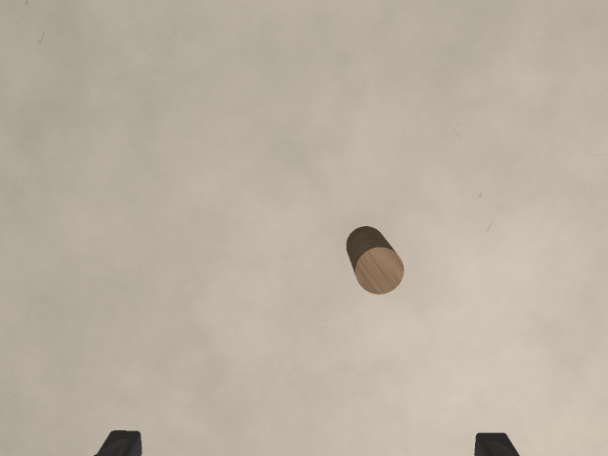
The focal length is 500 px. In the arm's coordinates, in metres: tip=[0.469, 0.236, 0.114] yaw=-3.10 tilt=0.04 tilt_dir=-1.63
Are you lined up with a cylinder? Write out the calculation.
Cylinder: at (373, 260)
Going straight down, the gripper lands at: (307, 295)
Error right in the picture ≈ 0.034 m
Error up in the picture ≈ 0.038 m
Picture right, in the arm's axes = (cos(yaw), sin(yaw)) = (cos(-3.10), sin(-3.10)) = (-0.999, -0.042)
Picture up, in the arm's axes = (-sin(yaw), cos(yaw)) = (0.042, -0.999)
Move = error right * picture right + error up * picture up = 0.034 * (-0.999, -0.042) + 0.038 * (0.042, -0.999) = (-0.032, -0.039) m
Target = tip + move = (0.469, 0.236) + (-0.032, -0.039) = (0.437, 0.197) m
Distance to move = sqrt((-0.032)^2 + (-0.039)^2) = 0.050 m
Lined up (within 0.02 m)? 0.050 >= 0.02, so no
